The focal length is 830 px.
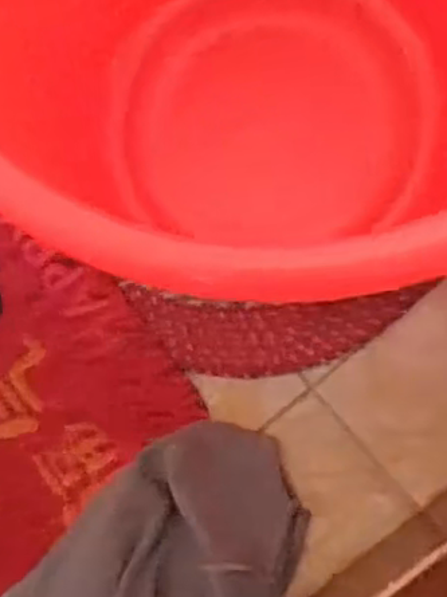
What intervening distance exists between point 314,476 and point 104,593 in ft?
0.59

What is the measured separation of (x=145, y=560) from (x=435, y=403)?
0.796 feet

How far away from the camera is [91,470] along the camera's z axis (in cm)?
61.3

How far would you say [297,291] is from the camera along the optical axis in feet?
1.12

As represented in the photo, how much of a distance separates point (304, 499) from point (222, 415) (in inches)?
3.53

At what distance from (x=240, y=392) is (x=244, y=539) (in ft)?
0.38

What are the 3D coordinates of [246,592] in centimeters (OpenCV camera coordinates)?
(1.7, 22.1, 61.5)

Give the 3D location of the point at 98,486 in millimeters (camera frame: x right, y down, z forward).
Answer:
(-94, 143, 615)

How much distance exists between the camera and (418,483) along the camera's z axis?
24.76 inches

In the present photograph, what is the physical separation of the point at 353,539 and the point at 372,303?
0.18 metres

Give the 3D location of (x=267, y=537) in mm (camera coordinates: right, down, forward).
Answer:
(33, 180, 623)

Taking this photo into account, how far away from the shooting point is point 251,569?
24.34 inches

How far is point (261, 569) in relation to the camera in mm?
620

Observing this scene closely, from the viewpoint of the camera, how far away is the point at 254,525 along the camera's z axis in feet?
2.04

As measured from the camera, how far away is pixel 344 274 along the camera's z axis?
1.152 feet

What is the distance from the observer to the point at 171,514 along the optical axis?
2.002 ft

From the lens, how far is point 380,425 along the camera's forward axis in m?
0.63
